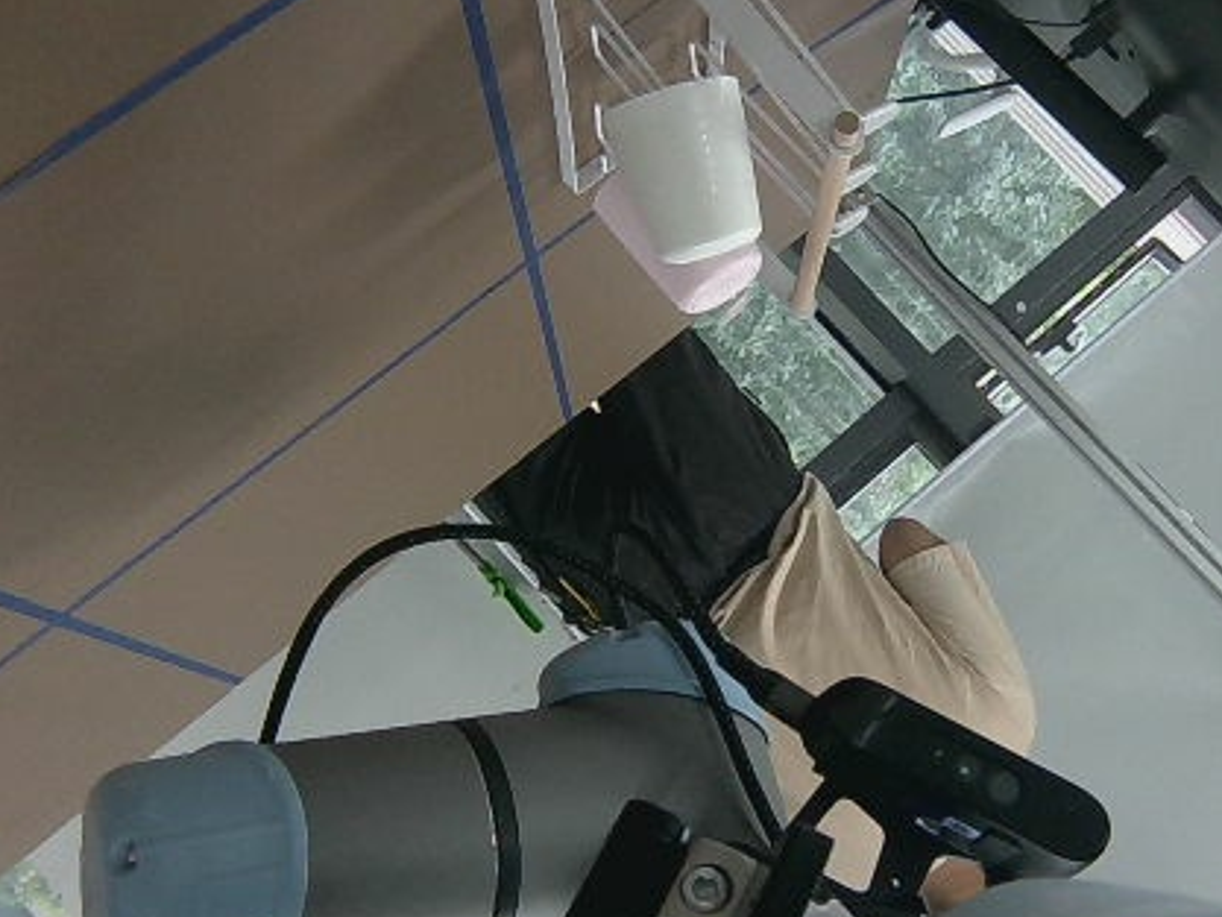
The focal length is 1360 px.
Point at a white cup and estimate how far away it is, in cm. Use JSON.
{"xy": [681, 136], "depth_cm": 69.0}
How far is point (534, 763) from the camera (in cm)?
44.2
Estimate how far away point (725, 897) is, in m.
0.29
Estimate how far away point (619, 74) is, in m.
0.84
